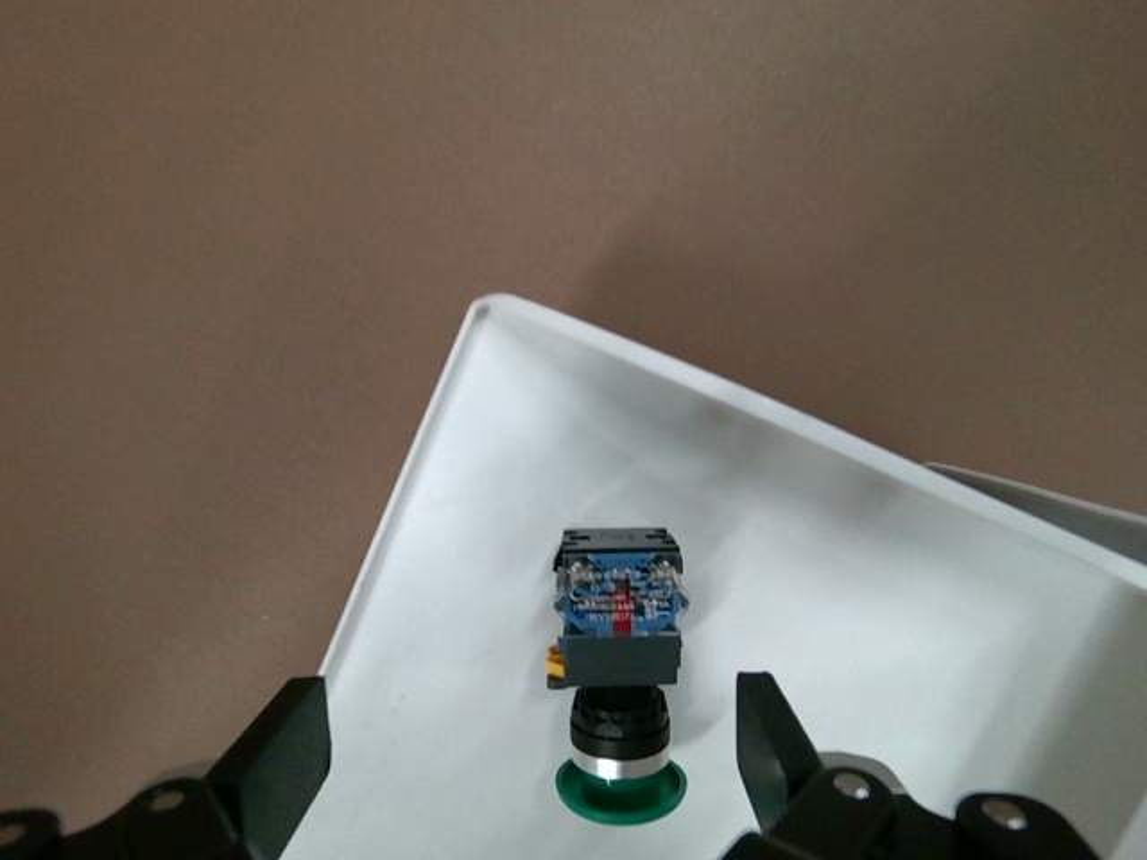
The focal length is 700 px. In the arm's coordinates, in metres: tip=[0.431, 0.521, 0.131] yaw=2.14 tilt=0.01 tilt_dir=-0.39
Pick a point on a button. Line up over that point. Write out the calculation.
Button: pixel (619, 672)
Spot straight below the gripper: (546, 583)
Error right in the image ≈ 0.023 m
Error up in the image ≈ -0.015 m
Image right, in the arm's axes = (cos(yaw), sin(yaw)) = (cos(2.14), sin(2.14)) = (-0.539, 0.842)
Image up, in the arm's axes = (-sin(yaw), cos(yaw)) = (-0.842, -0.539)
Move = error right * image right + error up * image up = 0.023 * (-0.539, 0.842) + (-0.015) * (-0.842, -0.539) = (0.000, 0.027) m
Target = tip + move = (0.431, 0.521) + (0.000, 0.027) = (0.431, 0.548) m
Distance to move = sqrt(0.000^2 + 0.027^2) = 0.027 m
Already lined up (within 0.02 m)? 0.027 >= 0.02, so no
